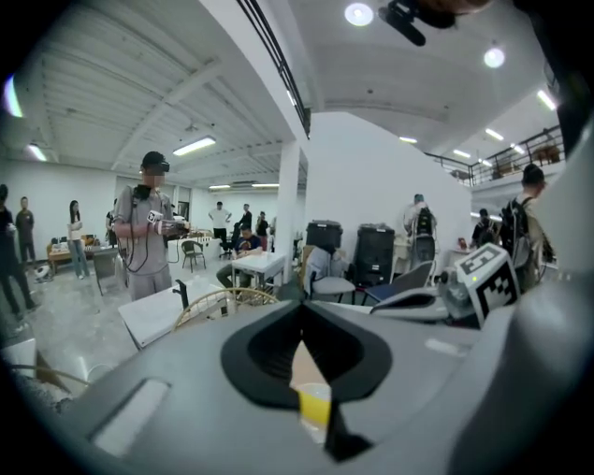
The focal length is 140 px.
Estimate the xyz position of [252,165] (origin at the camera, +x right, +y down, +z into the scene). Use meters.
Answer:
(-1.271, -2.037, 3.575)

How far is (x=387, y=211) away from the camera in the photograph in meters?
2.459

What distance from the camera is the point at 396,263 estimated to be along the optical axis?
2238 mm

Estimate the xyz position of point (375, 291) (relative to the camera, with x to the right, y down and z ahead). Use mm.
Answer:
(760, 530, 1224)

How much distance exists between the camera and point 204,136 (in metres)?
1.637

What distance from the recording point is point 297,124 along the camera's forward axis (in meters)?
1.823

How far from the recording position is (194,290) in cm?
90.1

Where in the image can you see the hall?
(148, 231)

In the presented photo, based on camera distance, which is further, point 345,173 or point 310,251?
point 345,173

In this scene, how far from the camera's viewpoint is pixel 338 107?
4.265m

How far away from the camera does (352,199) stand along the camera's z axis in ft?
8.546

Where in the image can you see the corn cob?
[315, 405]

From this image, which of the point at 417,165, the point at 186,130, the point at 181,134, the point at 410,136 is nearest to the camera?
the point at 186,130

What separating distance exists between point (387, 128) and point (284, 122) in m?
6.280

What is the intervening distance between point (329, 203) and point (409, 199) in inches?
65.02

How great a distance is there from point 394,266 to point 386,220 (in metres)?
0.921

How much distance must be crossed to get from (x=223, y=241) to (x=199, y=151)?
2716 mm

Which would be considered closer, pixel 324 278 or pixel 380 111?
pixel 324 278

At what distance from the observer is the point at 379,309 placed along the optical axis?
0.168m
